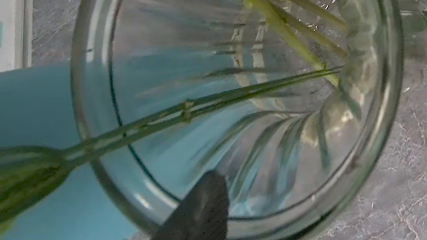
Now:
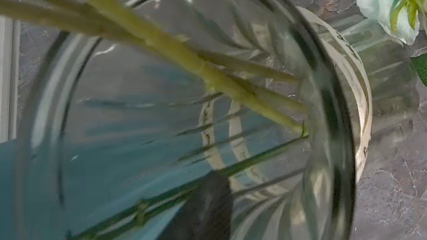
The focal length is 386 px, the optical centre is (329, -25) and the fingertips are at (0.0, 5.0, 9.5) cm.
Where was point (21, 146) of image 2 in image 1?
[78, 43]
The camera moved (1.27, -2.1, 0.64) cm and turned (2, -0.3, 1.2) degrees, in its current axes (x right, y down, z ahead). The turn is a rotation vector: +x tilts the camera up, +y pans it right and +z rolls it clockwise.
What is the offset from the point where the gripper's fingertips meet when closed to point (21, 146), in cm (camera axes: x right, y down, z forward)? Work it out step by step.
In image 1: (78, 43)
Lens distortion: small
With the camera's turn undone = (78, 43) rotated by (-2, 0.3, -1.2) degrees = (81, 62)
Shift in y = 62 - 146 = -84 px
Pixels from centre = 62 - (-25) = 87 px
Depth = (focal length × move down - pixels from centre × move ahead) / shift = (386 × (-2.1) - 87 × 0.64) / (-84) = (-810.6 - 55.68) / (-84) = -866.28 / (-84) = 10.3 cm
Right of the camera ≈ -8.3 cm
Down from the camera ≈ 4.3 cm
From the fingertips = (right, down, depth) - fingertips = (-8.3, 4.3, 10.3) - (0.0, 5.0, 9.5) = (-8.3, -0.7, 0.8) cm
Between the fingers? no
